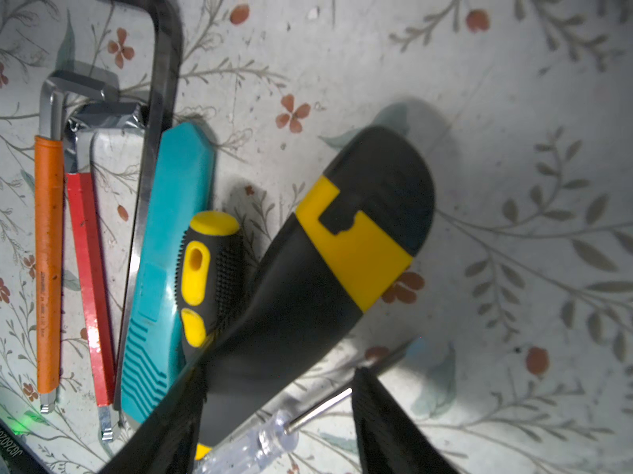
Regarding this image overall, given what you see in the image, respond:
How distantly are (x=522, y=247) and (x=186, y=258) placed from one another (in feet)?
0.36

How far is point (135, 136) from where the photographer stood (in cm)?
11.1

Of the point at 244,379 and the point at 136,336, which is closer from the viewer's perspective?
the point at 244,379

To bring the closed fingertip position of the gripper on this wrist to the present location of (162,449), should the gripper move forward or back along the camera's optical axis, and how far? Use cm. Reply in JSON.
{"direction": "back", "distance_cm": 3.5}

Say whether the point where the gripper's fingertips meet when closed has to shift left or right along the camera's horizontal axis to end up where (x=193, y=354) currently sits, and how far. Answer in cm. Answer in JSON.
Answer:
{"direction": "left", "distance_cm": 3.3}

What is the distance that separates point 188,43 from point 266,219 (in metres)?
0.07

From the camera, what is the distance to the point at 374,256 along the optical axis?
0.263 ft

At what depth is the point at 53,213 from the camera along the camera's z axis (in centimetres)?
12.4

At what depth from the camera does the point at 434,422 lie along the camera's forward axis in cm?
11.1

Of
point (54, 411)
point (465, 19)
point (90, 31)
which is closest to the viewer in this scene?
point (465, 19)

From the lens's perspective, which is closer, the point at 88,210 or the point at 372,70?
the point at 372,70

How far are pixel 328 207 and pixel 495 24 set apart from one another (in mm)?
66

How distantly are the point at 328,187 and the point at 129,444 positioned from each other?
7.7 centimetres

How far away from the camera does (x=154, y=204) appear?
0.339ft

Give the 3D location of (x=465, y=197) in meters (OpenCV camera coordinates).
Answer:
(0.046, -0.012, 0.092)

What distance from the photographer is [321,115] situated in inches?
3.71

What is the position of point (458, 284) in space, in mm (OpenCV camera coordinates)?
(47, 15, 98)

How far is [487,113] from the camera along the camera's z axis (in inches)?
3.38

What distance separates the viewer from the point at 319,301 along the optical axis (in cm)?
8.2

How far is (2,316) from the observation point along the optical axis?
164mm

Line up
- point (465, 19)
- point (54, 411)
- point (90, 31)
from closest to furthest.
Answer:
point (465, 19), point (90, 31), point (54, 411)

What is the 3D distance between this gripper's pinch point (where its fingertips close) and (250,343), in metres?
0.02

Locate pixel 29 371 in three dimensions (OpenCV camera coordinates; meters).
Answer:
(-0.213, 0.094, 0.170)

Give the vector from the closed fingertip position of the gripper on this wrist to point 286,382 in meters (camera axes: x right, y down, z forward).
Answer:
(0.004, 0.000, 0.001)

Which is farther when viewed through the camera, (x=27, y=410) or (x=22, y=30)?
(x=27, y=410)

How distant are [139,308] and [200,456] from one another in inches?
2.57

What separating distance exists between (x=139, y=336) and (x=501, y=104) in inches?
6.32
